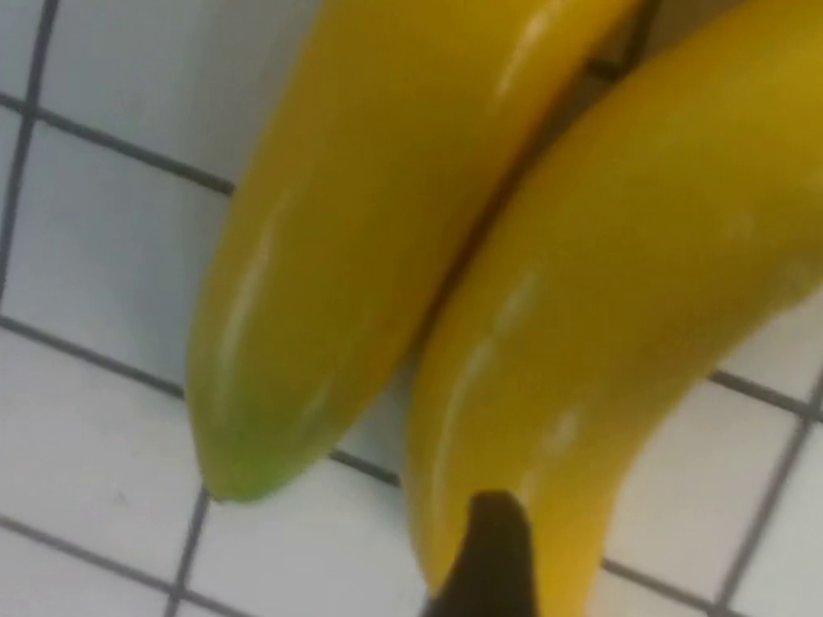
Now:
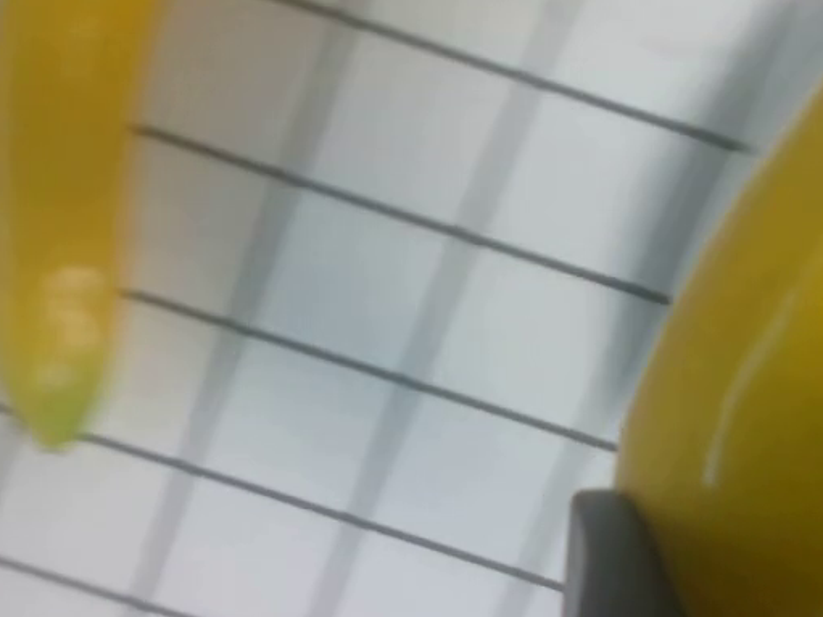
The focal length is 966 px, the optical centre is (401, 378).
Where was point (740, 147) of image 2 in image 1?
out of view
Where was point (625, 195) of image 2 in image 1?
out of view
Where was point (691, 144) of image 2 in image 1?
out of view
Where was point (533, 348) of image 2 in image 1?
out of view
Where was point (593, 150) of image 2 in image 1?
out of view
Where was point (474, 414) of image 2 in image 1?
out of view
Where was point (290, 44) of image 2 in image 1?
out of view
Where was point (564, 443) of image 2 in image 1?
out of view
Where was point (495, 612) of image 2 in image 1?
out of view
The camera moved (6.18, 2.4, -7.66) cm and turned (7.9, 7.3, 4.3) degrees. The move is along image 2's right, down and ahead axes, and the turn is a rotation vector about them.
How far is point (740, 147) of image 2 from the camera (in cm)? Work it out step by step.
Match in image 1: out of view, so can't triangulate
Depth by eye ≈ 23.7 cm
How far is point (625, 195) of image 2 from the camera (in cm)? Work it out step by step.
Match in image 1: out of view, so can't triangulate
Depth by eye ≈ 24.2 cm
